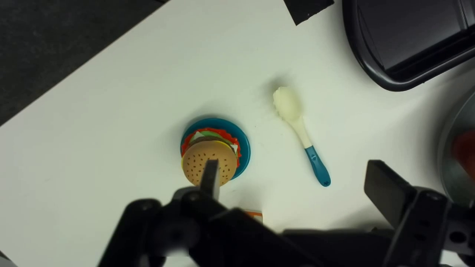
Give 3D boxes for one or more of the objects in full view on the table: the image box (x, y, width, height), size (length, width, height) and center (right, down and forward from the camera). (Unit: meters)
- white and blue spoon: [273, 87, 58, 100]; [0.158, 0.030, 0.019]; [0.090, 0.007, 0.373] m

